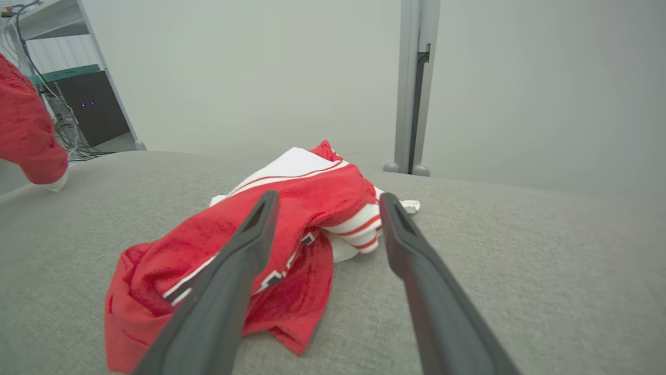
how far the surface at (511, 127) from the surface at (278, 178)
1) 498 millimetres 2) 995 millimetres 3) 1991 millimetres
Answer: 1
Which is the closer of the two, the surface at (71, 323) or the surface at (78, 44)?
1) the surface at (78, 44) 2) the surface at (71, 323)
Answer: 2
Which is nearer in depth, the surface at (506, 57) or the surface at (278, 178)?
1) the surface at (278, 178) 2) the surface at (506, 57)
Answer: 1
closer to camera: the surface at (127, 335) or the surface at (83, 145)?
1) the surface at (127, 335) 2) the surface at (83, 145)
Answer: 1
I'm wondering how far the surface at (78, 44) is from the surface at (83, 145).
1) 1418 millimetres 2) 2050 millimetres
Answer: 1
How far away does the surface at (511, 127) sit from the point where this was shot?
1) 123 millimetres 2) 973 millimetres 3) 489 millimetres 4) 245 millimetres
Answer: 3
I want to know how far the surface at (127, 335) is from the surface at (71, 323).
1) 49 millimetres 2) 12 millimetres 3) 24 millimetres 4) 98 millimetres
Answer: 4
